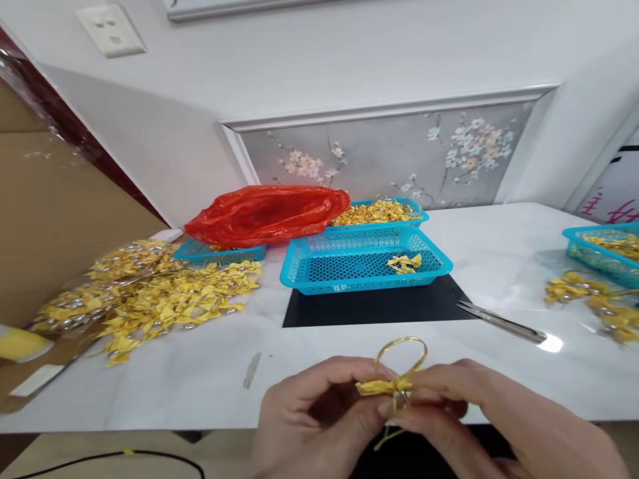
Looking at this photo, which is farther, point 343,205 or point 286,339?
point 343,205

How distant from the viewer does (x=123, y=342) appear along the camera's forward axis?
0.337 m

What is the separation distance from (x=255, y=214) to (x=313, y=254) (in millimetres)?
306

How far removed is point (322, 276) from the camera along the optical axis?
427mm

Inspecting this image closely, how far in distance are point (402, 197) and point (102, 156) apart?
828 mm

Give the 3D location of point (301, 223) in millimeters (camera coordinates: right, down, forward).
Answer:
(-39, -46, 470)

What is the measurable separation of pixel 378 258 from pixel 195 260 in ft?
1.428

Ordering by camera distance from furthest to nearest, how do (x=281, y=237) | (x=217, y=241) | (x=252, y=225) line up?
(x=252, y=225), (x=217, y=241), (x=281, y=237)

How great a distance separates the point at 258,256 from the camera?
508mm

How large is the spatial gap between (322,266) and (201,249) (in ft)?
1.125

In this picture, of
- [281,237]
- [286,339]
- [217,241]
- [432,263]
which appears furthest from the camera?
[217,241]

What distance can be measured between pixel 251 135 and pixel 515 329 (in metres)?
0.726

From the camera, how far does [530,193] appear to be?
2.006 feet

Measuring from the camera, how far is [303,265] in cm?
46.3

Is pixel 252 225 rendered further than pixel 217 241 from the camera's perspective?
Yes

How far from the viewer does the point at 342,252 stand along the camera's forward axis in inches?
19.47

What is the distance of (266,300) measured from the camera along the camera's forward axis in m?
0.391

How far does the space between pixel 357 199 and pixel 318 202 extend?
0.608 feet

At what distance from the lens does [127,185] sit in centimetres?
66.2

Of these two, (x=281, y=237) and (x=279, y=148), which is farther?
(x=279, y=148)

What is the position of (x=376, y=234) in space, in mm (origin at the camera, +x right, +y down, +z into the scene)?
(135, -15, 494)

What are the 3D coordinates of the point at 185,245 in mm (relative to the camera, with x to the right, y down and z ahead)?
(-320, 20, 532)

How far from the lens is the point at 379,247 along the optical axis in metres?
0.489
